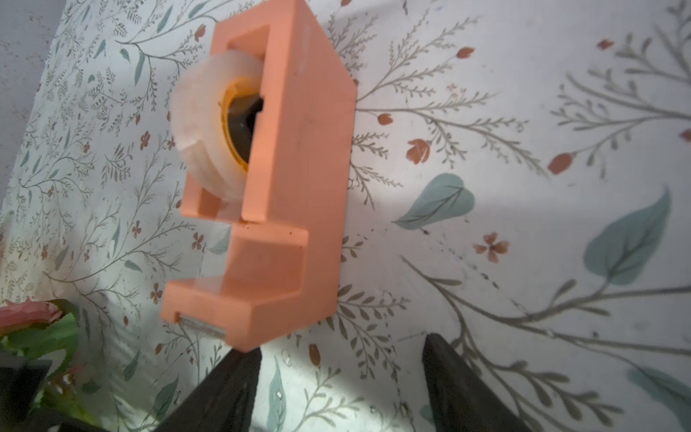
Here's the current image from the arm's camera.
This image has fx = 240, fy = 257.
(1) To move the tape roll away from the middle of the image, do I slide it right or left?
Solution: left
(2) Starting a slow downward pan at the top of the picture, which would a viewer see before the other: the orange dispenser or the tape roll?
Solution: the tape roll
(3) In normalised coordinates running from -1 at the left edge to +1 at the right edge, is the tape roll's horizontal coordinate negative or positive?
Solution: negative
